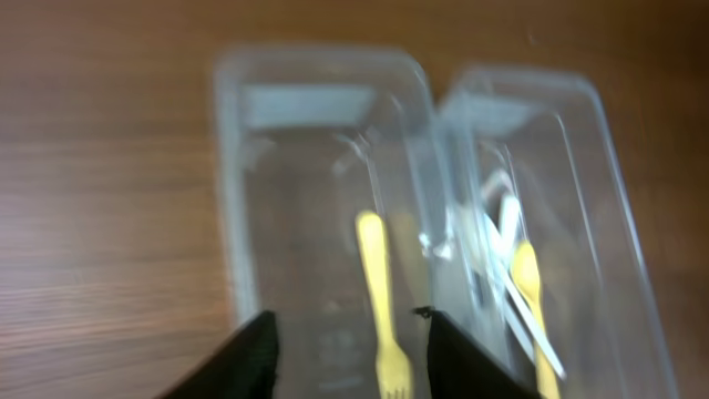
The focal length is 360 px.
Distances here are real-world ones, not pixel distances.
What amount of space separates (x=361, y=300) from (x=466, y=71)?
0.845ft

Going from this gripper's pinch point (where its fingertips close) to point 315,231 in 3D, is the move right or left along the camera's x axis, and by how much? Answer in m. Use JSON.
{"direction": "left", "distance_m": 0.031}

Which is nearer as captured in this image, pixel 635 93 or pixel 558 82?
pixel 558 82

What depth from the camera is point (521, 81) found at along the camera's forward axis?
261mm

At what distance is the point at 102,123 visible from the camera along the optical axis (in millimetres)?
263

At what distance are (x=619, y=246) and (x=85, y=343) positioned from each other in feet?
1.591

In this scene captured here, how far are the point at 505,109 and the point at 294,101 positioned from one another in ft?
0.578

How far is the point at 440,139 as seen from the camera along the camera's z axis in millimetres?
339

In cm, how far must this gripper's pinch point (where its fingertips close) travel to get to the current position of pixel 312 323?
19.1

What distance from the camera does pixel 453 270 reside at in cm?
31.1

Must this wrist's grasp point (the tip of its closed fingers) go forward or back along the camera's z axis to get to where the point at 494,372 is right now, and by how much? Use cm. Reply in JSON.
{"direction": "back", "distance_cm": 3.3}

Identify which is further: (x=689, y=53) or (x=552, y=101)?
(x=689, y=53)

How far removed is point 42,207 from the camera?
24.0 cm

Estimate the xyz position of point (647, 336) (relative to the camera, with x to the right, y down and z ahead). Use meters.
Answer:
(0.301, 0.140, 0.365)

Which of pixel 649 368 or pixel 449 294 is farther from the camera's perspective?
pixel 649 368

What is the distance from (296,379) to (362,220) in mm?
130

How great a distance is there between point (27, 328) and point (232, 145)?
17.6cm

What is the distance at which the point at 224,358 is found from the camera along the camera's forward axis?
2.66 inches

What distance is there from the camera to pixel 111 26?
11.04 inches

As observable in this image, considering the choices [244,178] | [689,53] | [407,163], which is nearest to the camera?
[244,178]

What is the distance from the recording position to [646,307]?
374 millimetres

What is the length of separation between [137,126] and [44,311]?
138 mm

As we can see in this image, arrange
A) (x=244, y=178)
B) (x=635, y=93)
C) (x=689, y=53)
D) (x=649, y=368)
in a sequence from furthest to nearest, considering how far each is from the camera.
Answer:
(x=689, y=53), (x=635, y=93), (x=649, y=368), (x=244, y=178)

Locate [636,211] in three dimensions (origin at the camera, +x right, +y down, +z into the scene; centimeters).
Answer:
(31.8, 1.2, 40.1)

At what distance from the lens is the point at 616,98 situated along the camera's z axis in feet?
1.429

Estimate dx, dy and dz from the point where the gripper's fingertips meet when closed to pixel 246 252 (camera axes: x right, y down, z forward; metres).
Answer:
(-0.081, 0.005, 0.176)

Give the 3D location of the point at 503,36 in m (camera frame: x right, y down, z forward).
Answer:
(0.167, -0.185, 0.402)
